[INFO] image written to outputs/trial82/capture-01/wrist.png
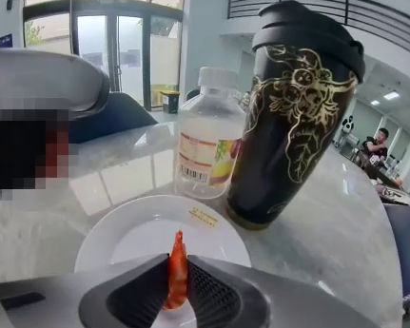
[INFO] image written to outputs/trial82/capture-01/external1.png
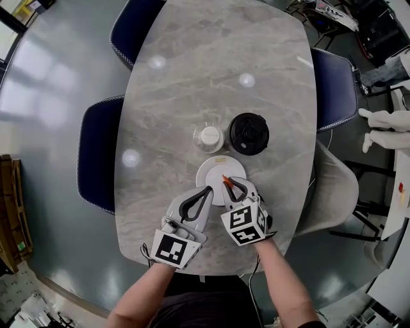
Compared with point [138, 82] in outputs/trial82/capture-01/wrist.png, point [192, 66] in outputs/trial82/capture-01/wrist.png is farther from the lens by 52 cm.
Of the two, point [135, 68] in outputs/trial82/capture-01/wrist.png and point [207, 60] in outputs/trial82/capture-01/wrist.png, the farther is point [207, 60] in outputs/trial82/capture-01/wrist.png.
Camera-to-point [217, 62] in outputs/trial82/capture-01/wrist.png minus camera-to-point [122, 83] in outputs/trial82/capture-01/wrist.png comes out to 123 cm.
